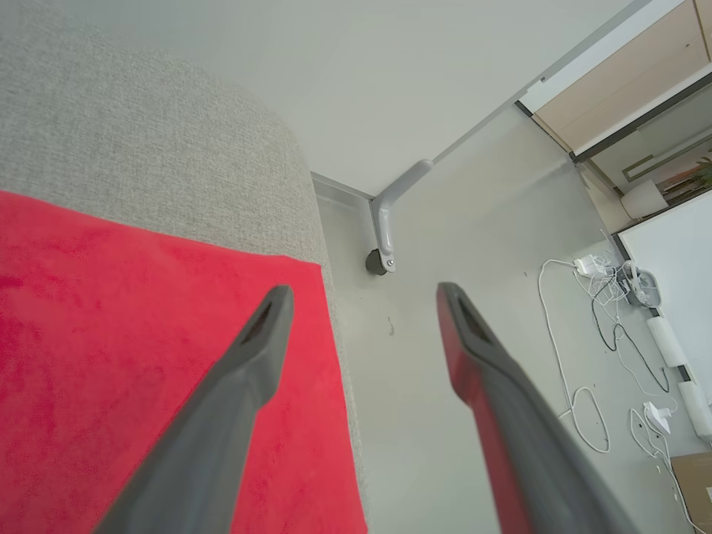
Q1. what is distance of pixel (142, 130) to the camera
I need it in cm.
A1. Roughly 22.1 cm from the viewpoint.

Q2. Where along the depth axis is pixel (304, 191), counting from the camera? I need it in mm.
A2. 312 mm or so.

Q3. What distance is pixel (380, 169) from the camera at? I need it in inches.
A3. The camera is 34.9 in from pixel (380, 169).

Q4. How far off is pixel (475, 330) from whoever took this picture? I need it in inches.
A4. Estimated at 3.4 in.

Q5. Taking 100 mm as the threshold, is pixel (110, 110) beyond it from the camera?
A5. Yes.

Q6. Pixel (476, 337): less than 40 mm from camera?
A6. No.

